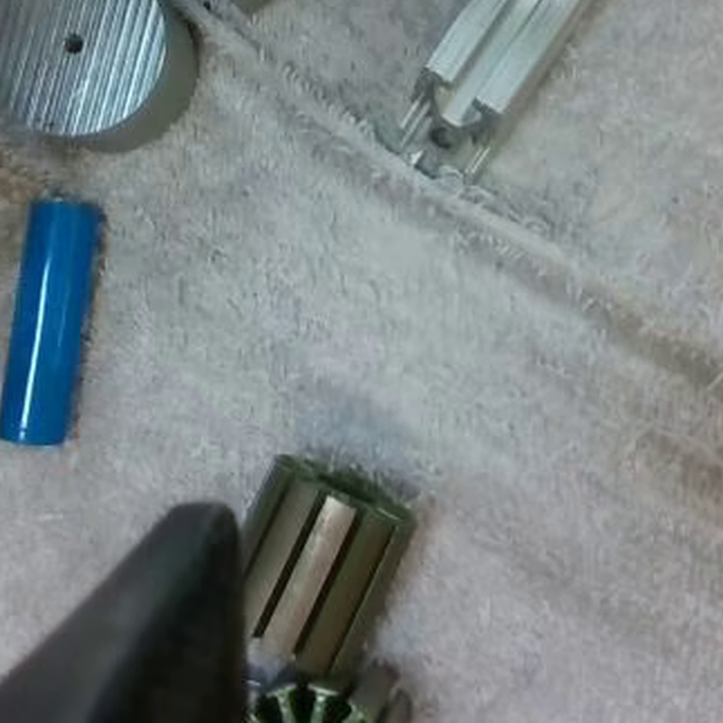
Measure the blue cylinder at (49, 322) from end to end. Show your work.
True size: about 6.3 cm
Opposite edges: (32, 443), (67, 201)
Apparent size = sqrt((67 - 32)^2 + (443 - 201)^2) = 245 px
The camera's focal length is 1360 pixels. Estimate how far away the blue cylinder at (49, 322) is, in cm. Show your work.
Depth = focal length * true size / apparent size = 1360 * 6.3 / 245 = 35.0 cm
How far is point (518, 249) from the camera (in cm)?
35.8
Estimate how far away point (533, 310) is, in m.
0.357
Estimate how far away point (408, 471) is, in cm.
35.7
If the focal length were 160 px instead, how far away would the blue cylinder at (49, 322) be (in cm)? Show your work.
Depth = focal length * true size / apparent size = 160 * 6.3 / 245 = 4.1 cm
